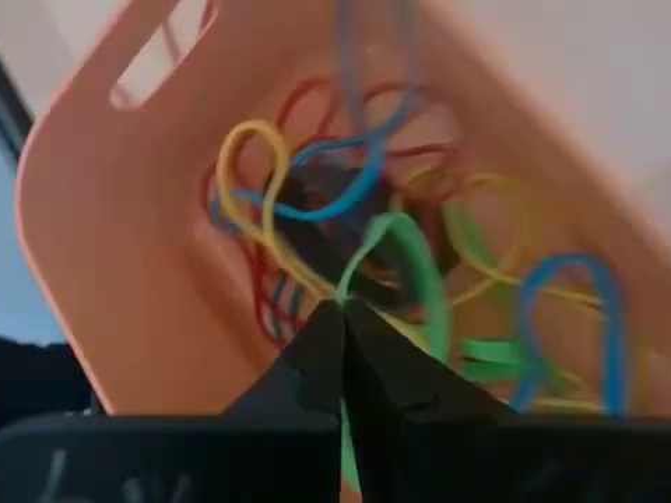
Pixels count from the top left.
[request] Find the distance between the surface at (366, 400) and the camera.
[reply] Roughly 7.9 centimetres from the viewpoint.
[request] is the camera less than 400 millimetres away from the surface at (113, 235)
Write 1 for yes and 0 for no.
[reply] 1
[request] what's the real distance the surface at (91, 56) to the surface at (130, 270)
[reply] roughly 7.2 centimetres
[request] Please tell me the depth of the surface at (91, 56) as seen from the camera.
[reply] About 12.7 centimetres.
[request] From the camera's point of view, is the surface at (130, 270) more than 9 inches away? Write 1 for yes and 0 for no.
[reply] 0
